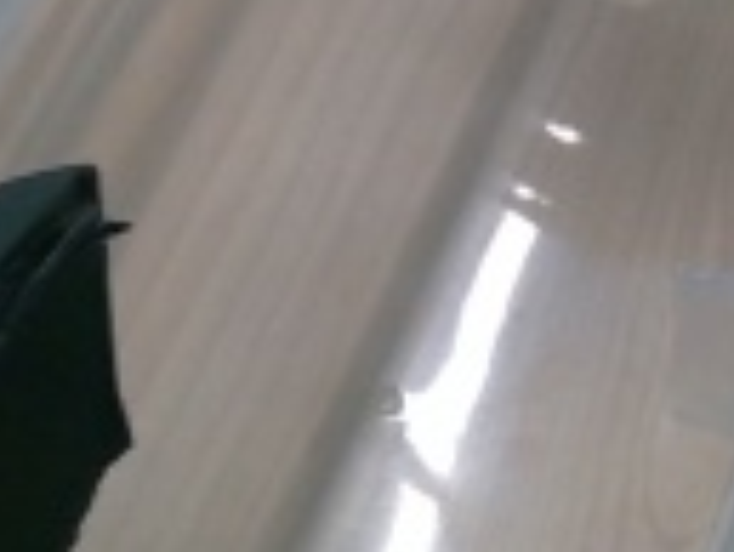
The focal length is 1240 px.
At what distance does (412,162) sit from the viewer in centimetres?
27.2

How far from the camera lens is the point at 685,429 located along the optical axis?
0.796ft

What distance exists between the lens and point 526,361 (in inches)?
9.99

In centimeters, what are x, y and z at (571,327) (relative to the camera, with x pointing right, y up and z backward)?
(4.2, -1.0, -25.3)

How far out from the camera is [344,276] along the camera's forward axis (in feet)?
0.878

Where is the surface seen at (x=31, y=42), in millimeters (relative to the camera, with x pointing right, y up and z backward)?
(-82, 58, -304)

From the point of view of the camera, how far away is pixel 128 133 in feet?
0.952

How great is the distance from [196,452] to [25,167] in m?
0.082

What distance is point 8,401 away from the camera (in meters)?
0.081

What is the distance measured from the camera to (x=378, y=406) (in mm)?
258

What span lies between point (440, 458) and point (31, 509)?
0.564 feet

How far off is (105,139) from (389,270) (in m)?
0.077

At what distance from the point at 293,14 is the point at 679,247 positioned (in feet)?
0.349

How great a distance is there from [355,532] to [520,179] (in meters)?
0.081

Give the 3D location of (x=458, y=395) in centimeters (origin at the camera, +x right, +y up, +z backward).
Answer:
(1.9, -2.4, -25.5)

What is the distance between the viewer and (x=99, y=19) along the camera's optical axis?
0.302 metres

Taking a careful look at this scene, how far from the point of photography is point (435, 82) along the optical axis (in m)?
0.277

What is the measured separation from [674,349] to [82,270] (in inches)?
6.98
